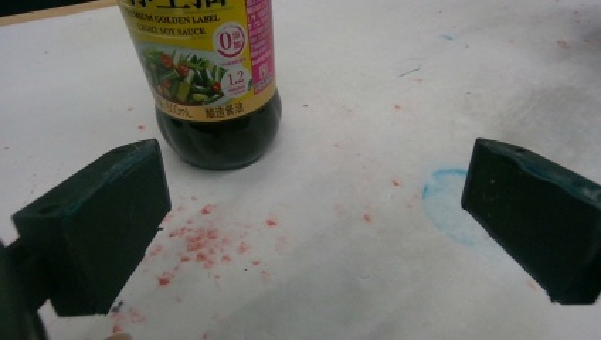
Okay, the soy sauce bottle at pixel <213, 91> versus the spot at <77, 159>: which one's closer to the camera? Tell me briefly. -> The soy sauce bottle at pixel <213, 91> is nearer.
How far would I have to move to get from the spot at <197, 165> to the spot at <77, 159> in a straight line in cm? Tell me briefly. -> My estimate is 8.4 cm.
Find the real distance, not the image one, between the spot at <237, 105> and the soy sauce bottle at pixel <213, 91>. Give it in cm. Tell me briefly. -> Roughly 1.7 cm.
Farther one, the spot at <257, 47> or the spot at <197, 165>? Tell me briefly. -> The spot at <197, 165> lies farther out.
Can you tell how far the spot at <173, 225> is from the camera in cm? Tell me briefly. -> Estimated at 18.1 cm.
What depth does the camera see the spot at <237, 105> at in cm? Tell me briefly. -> It's 18.6 cm away.
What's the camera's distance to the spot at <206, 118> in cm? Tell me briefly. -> Roughly 18.6 cm from the viewpoint.
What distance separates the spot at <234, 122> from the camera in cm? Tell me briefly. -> Maybe 19.1 cm.
